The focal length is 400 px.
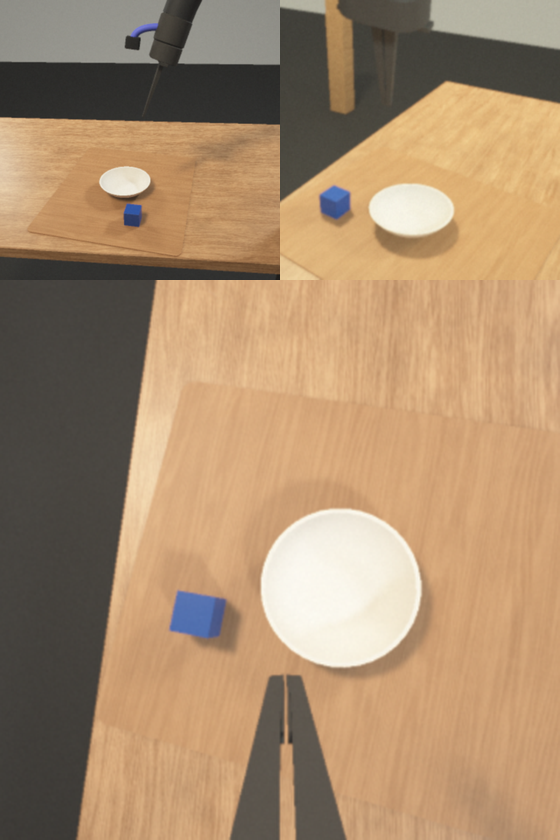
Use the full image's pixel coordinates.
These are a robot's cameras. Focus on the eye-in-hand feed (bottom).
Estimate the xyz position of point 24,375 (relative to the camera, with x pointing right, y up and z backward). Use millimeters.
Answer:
(-874, 630, -1358)

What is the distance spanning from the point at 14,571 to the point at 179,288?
46.20 inches

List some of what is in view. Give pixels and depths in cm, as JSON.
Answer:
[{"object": "cube", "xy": [198, 615], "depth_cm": 31.3}, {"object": "bowl", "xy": [341, 587], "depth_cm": 32.9}]

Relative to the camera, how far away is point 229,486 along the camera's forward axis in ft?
1.179

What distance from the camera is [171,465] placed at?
1.214 feet

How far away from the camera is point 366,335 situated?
0.365 metres

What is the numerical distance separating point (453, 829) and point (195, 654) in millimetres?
242

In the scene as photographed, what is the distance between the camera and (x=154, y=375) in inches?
15.30

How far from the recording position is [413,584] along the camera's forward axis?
0.302 m

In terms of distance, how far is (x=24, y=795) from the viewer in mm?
1151

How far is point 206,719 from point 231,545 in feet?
0.490

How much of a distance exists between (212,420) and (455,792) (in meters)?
0.372

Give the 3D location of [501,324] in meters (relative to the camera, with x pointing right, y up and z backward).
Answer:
(0.196, 0.209, -0.349)

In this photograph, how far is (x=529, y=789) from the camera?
0.294 metres

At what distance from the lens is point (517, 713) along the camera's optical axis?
0.302 m
